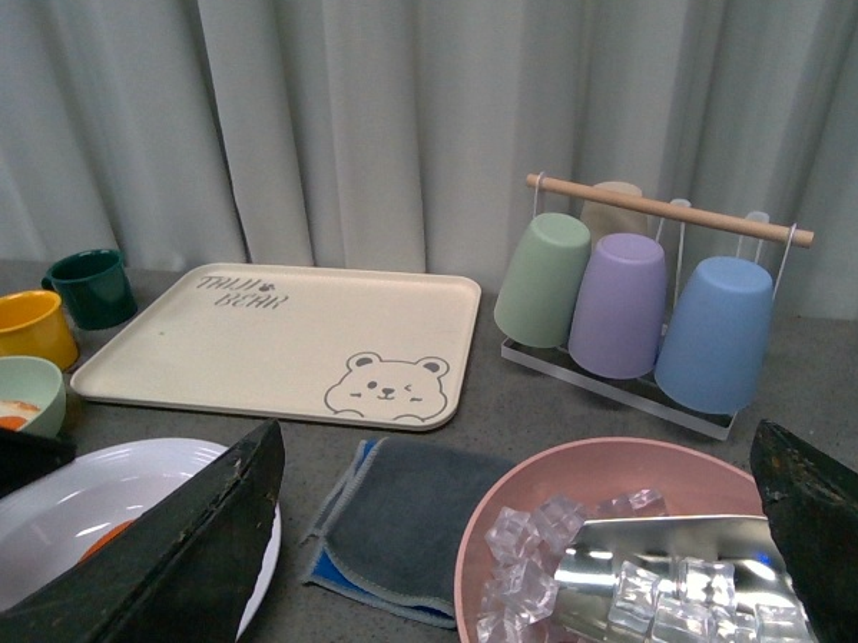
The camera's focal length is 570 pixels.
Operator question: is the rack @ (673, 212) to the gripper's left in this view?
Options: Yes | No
No

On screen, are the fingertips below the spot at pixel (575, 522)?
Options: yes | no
no

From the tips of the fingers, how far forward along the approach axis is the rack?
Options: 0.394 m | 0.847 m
0.394 m

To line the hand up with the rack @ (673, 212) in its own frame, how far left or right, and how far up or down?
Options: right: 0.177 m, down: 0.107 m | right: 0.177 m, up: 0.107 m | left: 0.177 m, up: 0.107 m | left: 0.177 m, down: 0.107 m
right: 0.177 m, down: 0.107 m

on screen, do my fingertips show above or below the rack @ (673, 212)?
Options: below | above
below

